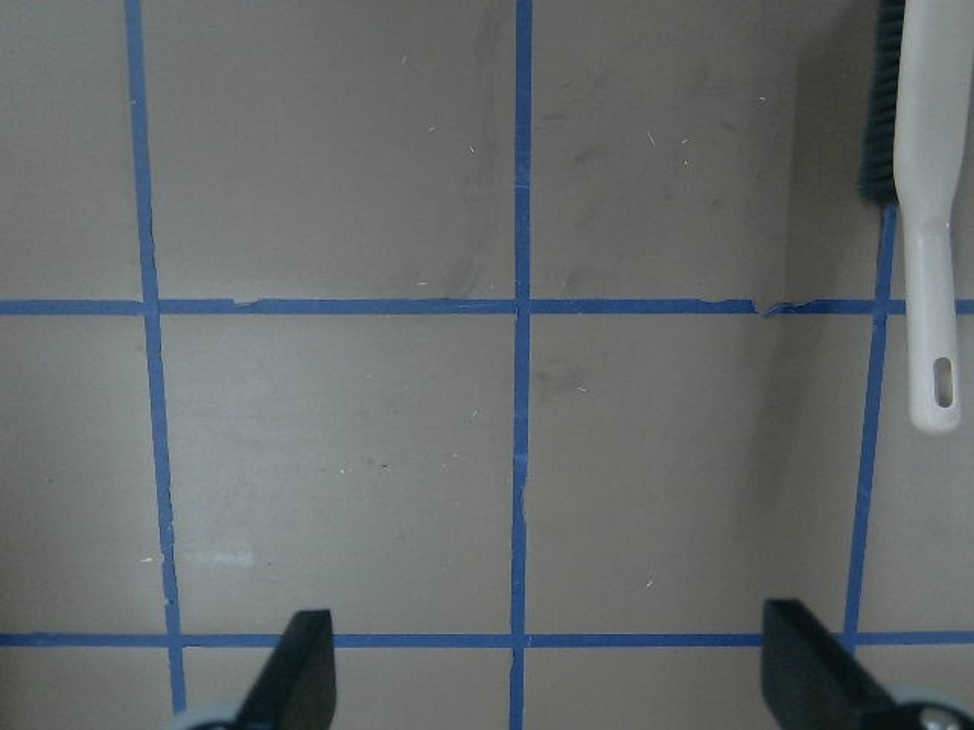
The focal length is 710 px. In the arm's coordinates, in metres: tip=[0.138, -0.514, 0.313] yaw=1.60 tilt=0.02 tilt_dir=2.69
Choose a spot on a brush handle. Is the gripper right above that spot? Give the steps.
Brush handle: at (938, 26)
Going straight down, the gripper lands at: (507, 412)
Error right in the image: about 0.240 m
Error up in the image: about 0.219 m
Image right, in the arm's axes = (cos(yaw), sin(yaw)) = (cos(1.60), sin(1.60)) = (-0.029, 1.000)
Image up, in the arm's axes = (-sin(yaw), cos(yaw)) = (-1.000, -0.029)
Move = error right * image right + error up * image up = 0.240 * (-0.029, 1.000) + 0.219 * (-1.000, -0.029) = (-0.226, 0.234) m
New position = tip + move = (0.138, -0.514) + (-0.226, 0.234) = (-0.088, -0.280) m
Distance to move = sqrt((-0.226)^2 + 0.234^2) = 0.325 m
Lined up (within 0.02 m)? 0.325 >= 0.02, so no
